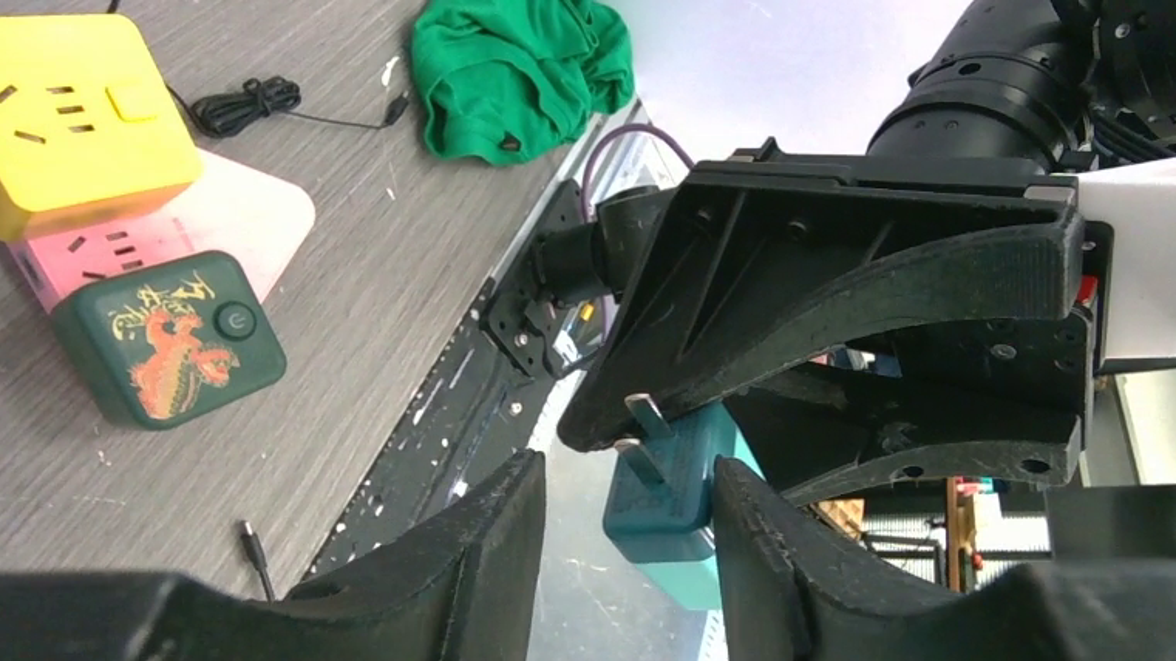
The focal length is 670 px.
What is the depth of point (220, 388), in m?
0.252
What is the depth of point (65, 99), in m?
0.220
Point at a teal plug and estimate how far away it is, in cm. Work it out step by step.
Pixel: (657, 508)
Edge pixels: (655, 583), (697, 412)
Size in pixels = sqrt((697 - 655)^2 + (583 - 412)^2) = 176 px
True size: about 4.2 cm
Depth = focal length * true size / size in pixels = 670 * 4.2 / 176 = 16.0 cm
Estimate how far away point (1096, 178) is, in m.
0.137
